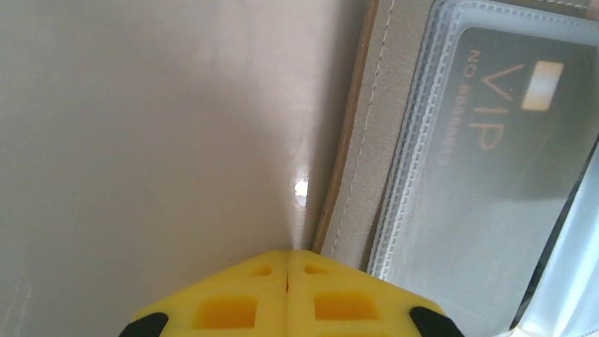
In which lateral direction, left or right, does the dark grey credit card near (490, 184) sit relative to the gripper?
right
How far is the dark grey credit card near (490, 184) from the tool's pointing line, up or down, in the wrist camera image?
up: 1.9 centimetres
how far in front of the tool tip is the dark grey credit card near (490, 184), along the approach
0.8 centimetres
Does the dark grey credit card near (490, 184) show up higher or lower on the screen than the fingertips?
higher
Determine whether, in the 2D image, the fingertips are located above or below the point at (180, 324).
above
